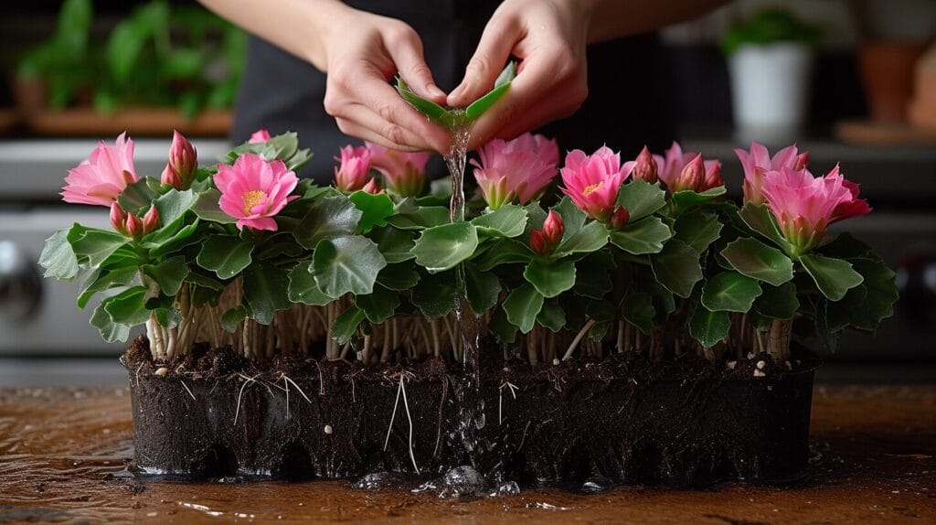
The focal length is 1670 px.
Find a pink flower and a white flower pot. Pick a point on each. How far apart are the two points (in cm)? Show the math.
Pink flower: pixel (810, 203), depth ≈ 113.8 cm
White flower pot: pixel (771, 91), depth ≈ 256.2 cm
Offset in the image plane ≈ 32.0 cm
Depth offset = 256.2 − 113.8 = 142.4 cm
Straight-line distance = √(offset in the image plane² + depth offset²) = √(32.0² + 142.4²) = 146.0 cm
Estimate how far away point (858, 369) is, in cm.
232.4
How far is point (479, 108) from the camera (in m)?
1.20
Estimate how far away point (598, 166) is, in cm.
115.3
